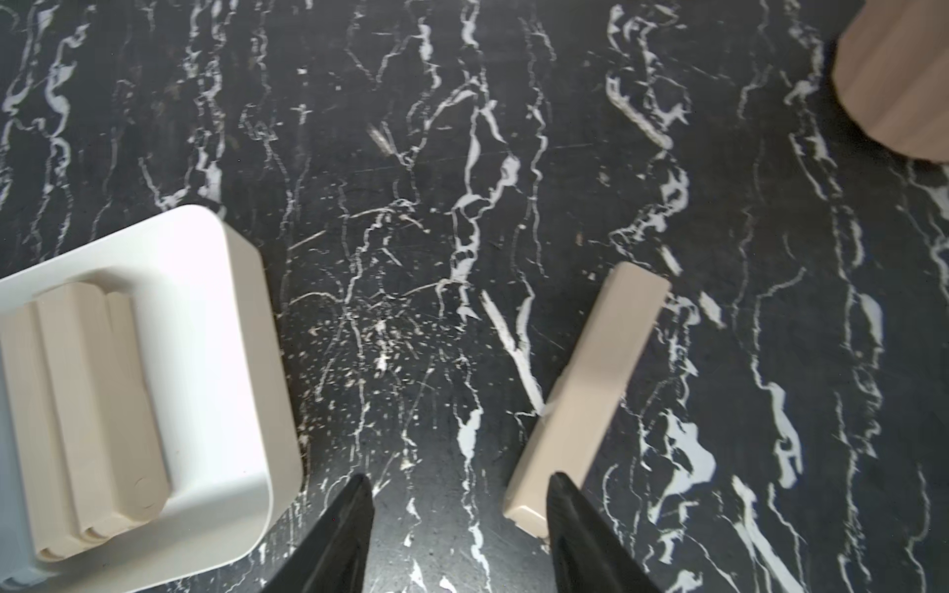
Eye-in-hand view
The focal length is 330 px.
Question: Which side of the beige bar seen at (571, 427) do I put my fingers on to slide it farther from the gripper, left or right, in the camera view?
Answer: left

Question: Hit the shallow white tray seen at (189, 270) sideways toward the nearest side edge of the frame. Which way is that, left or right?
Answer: left

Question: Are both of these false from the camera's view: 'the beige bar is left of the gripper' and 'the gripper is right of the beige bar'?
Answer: yes

